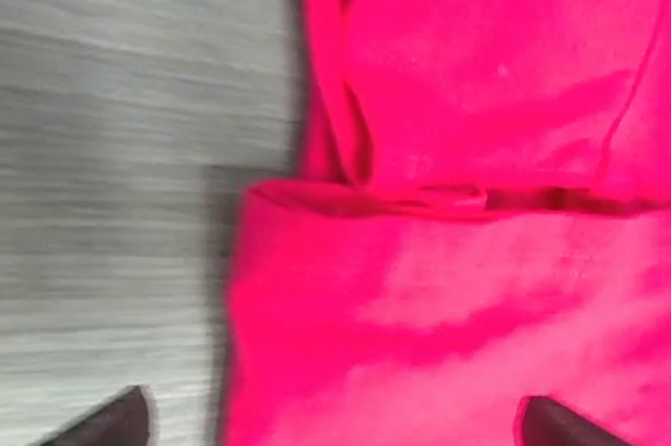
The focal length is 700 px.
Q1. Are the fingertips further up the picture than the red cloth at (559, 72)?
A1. no

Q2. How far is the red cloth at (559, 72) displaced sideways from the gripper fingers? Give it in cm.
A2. right: 6.8

